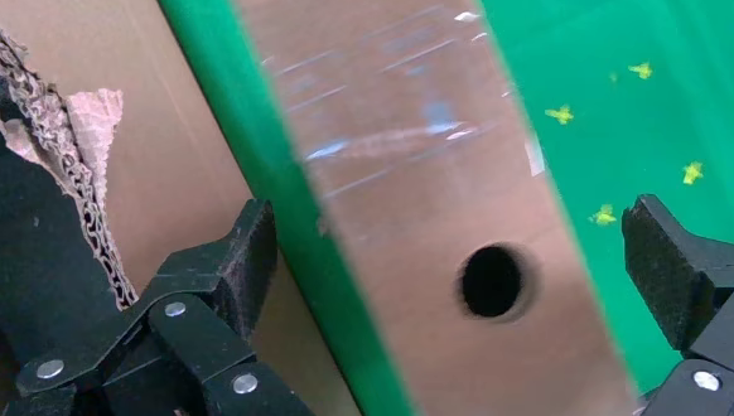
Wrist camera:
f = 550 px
Which is farther away in this picture, the spot at <387, 369> or the spot at <92, 117>? Answer: spot at <387, 369>
Give the depth of the spot at <619, 81> relative to the camera. Answer in inches. No need to be exact. Number only. Answer: 14
What is the direct line distance between the spot at <619, 81> and the spot at <92, 117> in inches? No need to be exact. Number only. Answer: 13
